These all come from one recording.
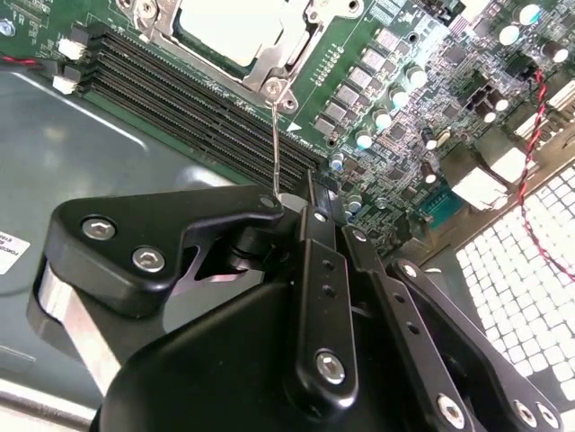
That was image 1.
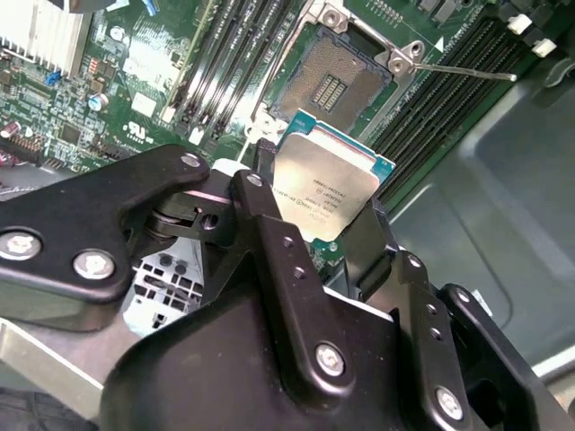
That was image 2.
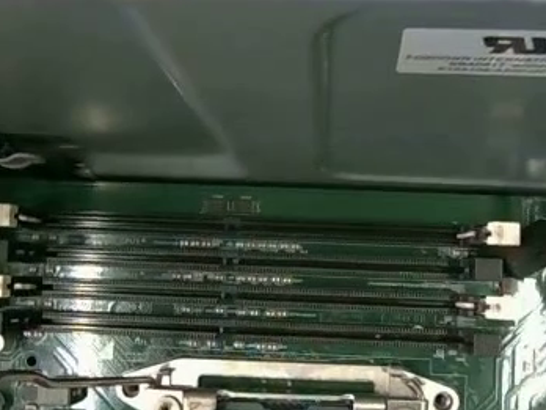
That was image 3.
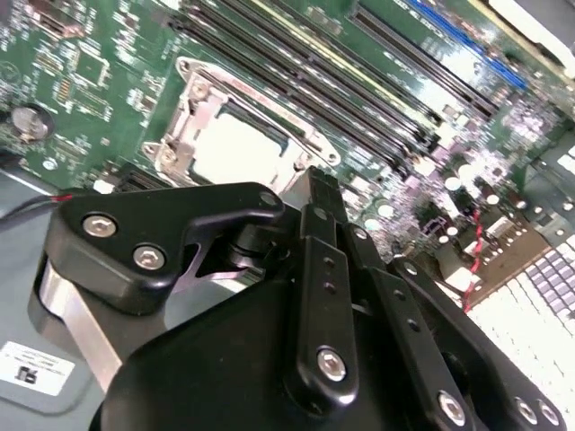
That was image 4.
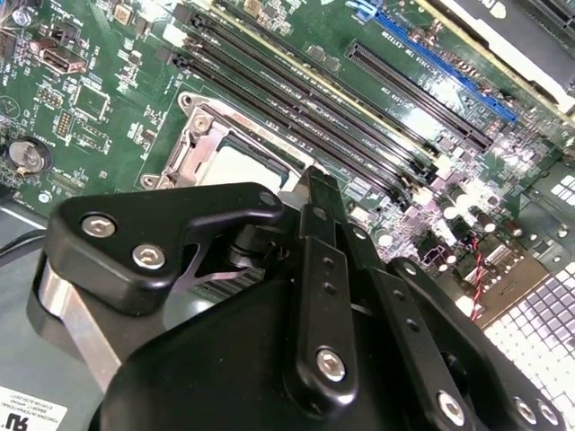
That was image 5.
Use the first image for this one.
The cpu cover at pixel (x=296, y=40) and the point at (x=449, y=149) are 10.3 centimetres apart.
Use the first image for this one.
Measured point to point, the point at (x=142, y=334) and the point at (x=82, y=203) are 3.1 centimetres apart.
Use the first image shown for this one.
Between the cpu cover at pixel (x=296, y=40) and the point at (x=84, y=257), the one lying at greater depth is the cpu cover at pixel (x=296, y=40).
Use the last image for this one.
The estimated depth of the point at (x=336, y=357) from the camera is 6.6 centimetres.
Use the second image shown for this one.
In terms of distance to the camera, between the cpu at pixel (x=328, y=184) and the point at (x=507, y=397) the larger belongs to the cpu at pixel (x=328, y=184).
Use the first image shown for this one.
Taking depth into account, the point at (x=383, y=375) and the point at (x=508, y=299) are 11.0 centimetres apart.
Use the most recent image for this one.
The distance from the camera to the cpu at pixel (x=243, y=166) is 19.6 centimetres.
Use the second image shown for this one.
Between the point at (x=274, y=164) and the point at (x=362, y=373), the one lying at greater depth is the point at (x=274, y=164).
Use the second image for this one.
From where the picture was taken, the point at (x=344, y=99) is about 21.7 centimetres away.
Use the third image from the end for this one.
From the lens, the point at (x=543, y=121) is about 11.5 centimetres away.
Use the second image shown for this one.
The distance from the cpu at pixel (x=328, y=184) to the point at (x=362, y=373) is 8.5 centimetres.
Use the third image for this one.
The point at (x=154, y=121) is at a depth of 13.9 centimetres.
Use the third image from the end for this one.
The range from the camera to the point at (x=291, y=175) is 18.2 centimetres.
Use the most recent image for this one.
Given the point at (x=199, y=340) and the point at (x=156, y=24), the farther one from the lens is the point at (x=156, y=24).
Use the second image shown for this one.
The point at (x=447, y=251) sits 20.2 centimetres from the camera.
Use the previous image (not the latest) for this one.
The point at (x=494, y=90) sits 18.1 centimetres from the camera.
